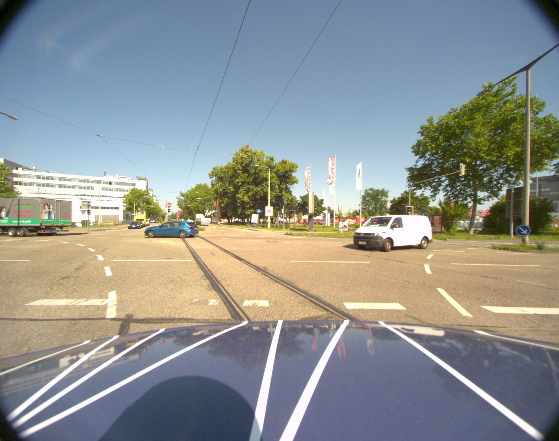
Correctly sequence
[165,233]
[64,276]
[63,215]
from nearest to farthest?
[64,276], [165,233], [63,215]

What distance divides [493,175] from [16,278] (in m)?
34.1

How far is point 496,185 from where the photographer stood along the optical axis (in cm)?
2064

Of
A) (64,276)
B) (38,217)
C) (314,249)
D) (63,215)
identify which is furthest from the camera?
(63,215)

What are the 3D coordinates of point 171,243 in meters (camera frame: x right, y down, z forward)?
(-7.71, 1.44, 13.85)

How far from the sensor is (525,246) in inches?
586

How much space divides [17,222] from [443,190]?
4348cm

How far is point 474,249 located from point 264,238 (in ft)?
48.3

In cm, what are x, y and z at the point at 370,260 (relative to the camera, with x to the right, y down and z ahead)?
(409, 172, 890)

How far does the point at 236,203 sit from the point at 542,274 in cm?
5693

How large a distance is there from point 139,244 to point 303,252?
10.8m

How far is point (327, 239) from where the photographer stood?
19.2m

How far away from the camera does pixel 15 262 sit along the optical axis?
756 cm

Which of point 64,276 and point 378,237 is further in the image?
point 378,237

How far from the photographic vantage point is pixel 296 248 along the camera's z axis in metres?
12.4

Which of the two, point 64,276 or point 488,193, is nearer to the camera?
point 64,276

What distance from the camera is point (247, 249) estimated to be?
11.2 metres

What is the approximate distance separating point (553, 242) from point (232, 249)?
2717 cm

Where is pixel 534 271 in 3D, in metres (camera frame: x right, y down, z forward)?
(9.34, 1.79, 7.21)

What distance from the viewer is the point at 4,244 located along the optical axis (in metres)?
13.2

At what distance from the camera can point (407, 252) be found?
11.3 metres

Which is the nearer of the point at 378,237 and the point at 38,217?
the point at 378,237

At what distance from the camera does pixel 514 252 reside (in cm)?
1039
